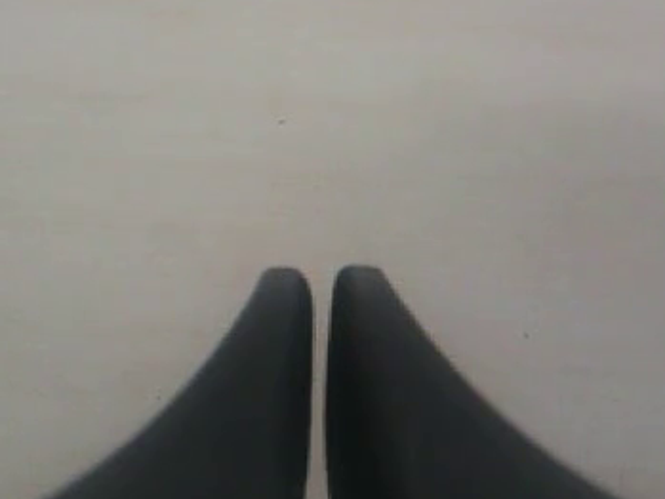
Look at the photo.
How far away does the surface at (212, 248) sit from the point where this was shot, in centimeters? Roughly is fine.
42 cm.
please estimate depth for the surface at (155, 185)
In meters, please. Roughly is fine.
0.46 m.
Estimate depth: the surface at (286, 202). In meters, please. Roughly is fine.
0.46 m.
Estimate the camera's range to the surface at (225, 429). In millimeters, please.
79 mm.
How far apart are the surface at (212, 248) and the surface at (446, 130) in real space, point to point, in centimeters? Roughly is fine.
17 cm.
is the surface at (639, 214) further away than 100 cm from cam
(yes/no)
No.
